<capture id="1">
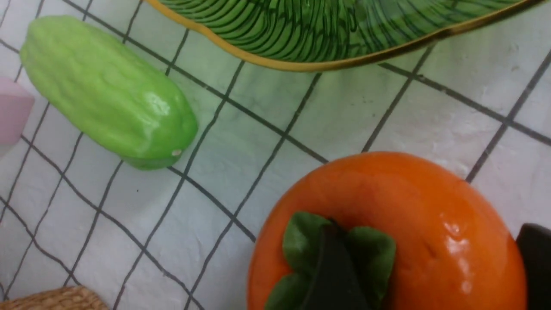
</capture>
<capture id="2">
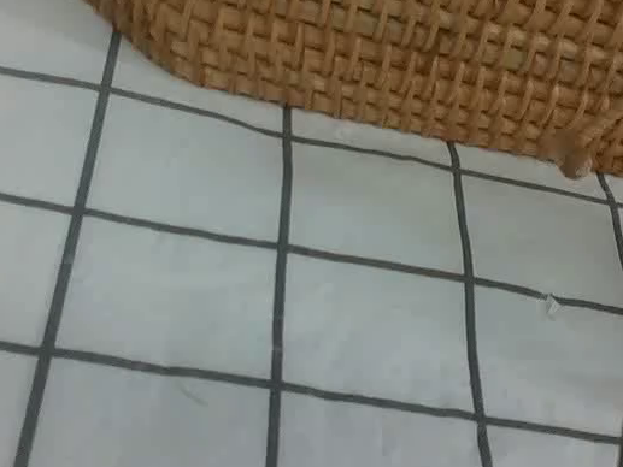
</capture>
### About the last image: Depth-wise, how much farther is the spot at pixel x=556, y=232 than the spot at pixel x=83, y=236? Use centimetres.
4.8 centimetres.

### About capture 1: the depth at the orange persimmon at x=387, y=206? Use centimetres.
10.0 centimetres.

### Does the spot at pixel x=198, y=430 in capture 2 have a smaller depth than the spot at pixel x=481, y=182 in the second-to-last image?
No.

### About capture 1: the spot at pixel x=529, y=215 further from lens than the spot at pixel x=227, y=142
No.

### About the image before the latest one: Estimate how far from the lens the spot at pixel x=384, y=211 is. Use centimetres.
10.0 centimetres.

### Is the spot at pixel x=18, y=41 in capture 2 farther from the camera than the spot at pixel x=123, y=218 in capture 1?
Yes.

